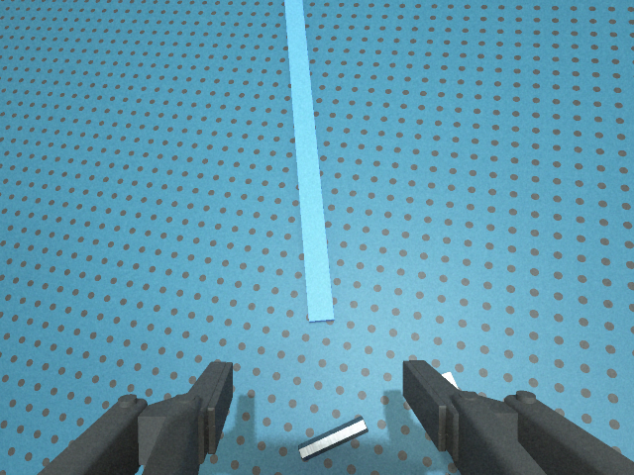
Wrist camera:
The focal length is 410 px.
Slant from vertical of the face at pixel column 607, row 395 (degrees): 90
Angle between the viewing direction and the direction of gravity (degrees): 23
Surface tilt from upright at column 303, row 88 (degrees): 90
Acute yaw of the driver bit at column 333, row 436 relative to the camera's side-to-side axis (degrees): 24
